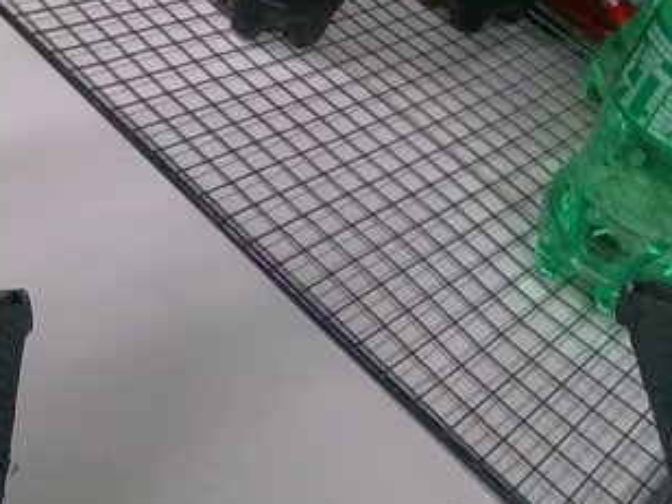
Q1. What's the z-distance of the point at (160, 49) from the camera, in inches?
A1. 13.8 in.

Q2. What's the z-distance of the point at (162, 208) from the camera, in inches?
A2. 11.3 in.

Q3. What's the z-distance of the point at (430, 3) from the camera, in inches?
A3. 18.1 in.

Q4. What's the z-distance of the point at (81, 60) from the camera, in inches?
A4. 12.9 in.

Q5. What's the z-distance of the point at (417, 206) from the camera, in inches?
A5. 13.2 in.

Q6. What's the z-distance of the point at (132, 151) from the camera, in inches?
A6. 11.9 in.

